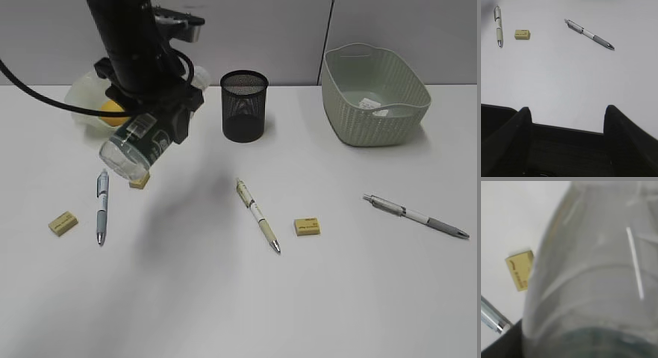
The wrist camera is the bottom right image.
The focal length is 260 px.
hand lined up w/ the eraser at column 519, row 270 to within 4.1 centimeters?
no
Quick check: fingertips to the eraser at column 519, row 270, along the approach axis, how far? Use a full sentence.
Depth-wise, along the approach, the eraser at column 519, row 270 lies in front of the fingers by 4.7 inches.
